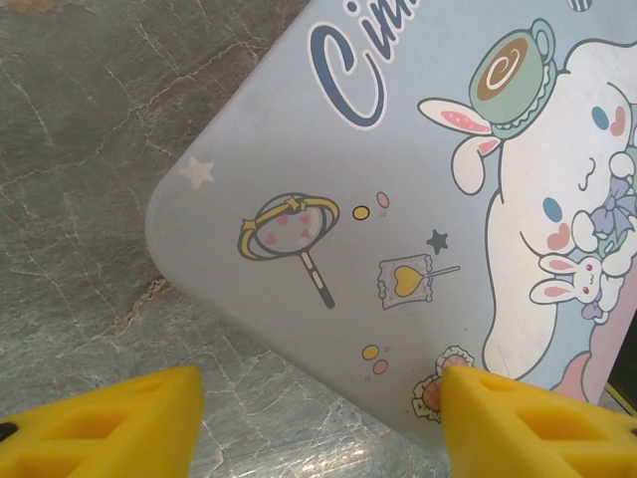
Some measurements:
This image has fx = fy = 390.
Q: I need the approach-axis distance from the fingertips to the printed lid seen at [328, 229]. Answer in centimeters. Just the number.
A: 1.3
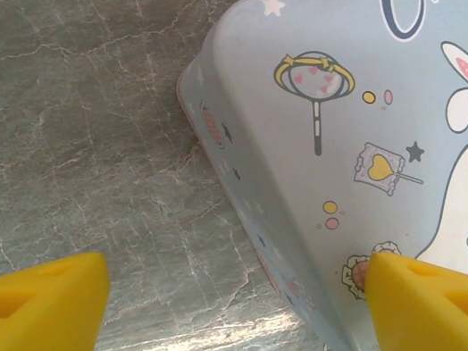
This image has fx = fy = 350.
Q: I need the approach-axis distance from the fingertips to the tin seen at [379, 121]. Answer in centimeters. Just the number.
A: 1.7
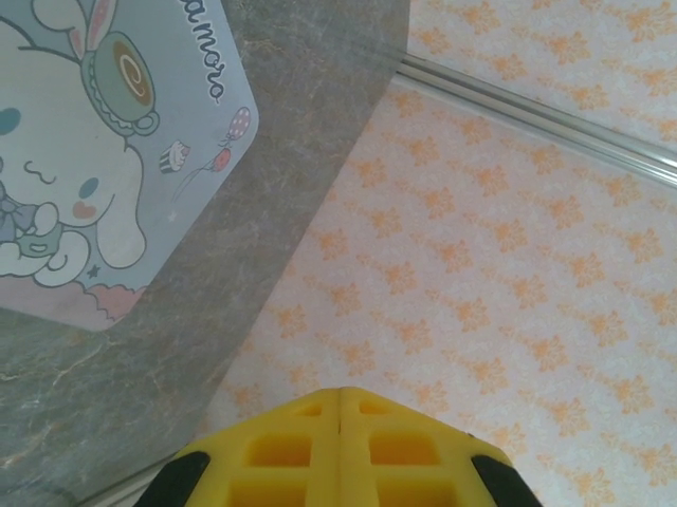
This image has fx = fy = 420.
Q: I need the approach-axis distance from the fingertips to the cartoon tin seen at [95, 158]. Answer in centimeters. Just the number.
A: 6.5
